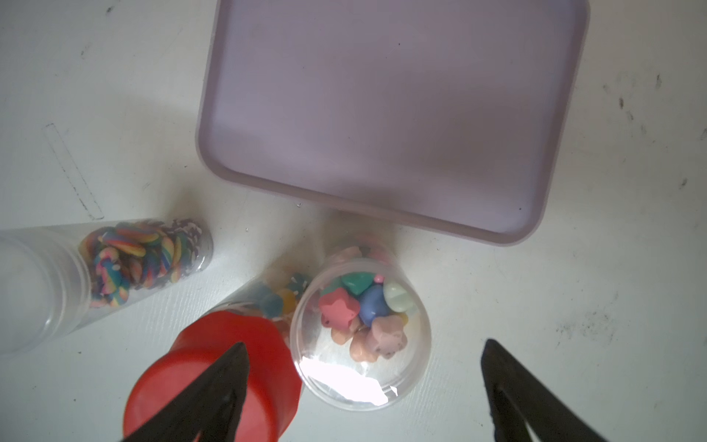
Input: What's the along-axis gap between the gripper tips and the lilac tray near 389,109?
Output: Roughly 17.2 cm.
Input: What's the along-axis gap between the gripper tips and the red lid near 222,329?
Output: Roughly 1.9 cm.
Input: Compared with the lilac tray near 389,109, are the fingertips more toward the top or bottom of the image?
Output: The fingertips are nearer the bottom of the image than the lilac tray near 389,109.
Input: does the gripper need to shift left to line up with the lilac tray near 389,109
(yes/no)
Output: No
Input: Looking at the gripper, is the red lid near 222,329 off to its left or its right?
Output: Left, I think.
